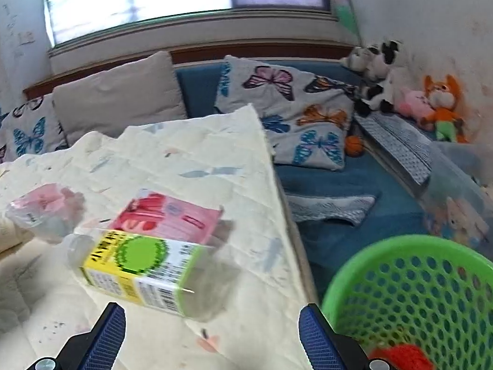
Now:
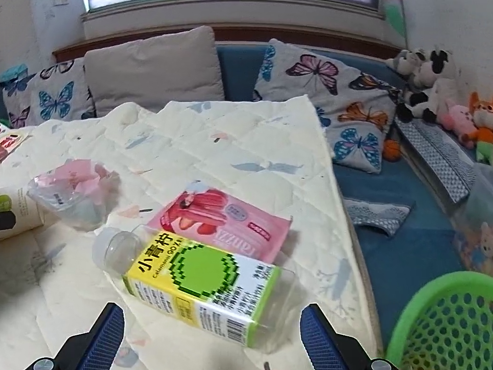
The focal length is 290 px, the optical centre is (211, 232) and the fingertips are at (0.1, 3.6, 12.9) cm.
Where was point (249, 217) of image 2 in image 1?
[184, 211]
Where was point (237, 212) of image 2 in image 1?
[174, 208]
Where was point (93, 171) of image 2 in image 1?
[59, 192]
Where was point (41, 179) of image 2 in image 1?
[16, 203]
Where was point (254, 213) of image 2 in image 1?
[189, 208]
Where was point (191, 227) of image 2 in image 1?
[137, 226]
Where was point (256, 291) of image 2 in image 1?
[181, 264]
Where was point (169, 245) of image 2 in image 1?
[115, 239]
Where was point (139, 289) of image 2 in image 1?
[94, 277]
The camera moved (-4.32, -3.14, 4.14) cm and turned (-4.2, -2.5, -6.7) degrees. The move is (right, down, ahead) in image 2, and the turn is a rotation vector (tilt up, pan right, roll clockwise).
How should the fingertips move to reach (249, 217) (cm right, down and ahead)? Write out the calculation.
Same point in image 1: (184, 211)
Lens distortion: small
With the camera's turn undone = (184, 211) rotated by (4.2, 2.5, 6.7) degrees = (200, 187)
Disparity in x = 200 - 249 = -49 px
Pixels from centre = 200 - 211 = -11 px
Depth = (focal length × move right - pixels from centre × move ahead) / disparity = (290 × (-4.32) - (-11) × 4.14) / (-49) = (-1252.8 - (-45.54)) / (-49) = -1207.26 / (-49) = 24.6 cm
Right of the camera = (x - centre x) × depth / focal length = (249 - 211) × 24.6 / 290 = 3.2 cm
Down from the camera = (y - centre y) × depth / focal length = (217 - 232) × 24.6 / 290 = -1.3 cm
Offset = (right, down, depth) - fingertips = (3.2, -1.3, 24.6) - (0.1, 3.6, 12.9) = (3.1, -4.9, 11.7) cm
If I closed now, would that point be between the fingertips? no
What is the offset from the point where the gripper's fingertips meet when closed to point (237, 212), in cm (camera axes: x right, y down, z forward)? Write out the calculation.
Same point in image 1: (174, 208)
Lens distortion: small
With the camera's turn undone = (174, 208) rotated by (4.2, 2.5, 6.7) degrees = (191, 183)
Disparity in x = 191 - 237 = -46 px
Pixels from centre = 191 - 211 = -20 px
Depth = (focal length × move right - pixels from centre × move ahead) / disparity = (290 × (-4.32) - (-20) × 4.14) / (-46) = (-1252.8 - (-82.8)) / (-46) = -1170 / (-46) = 25.4 cm
Right of the camera = (x - centre x) × depth / focal length = (237 - 211) × 25.4 / 290 = 2.3 cm
Down from the camera = (y - centre y) × depth / focal length = (212 - 232) × 25.4 / 290 = -1.8 cm
Offset = (right, down, depth) - fingertips = (2.3, -1.8, 25.4) - (0.1, 3.6, 12.9) = (2.2, -5.4, 12.5) cm
If I closed now, would that point be between the fingertips? no
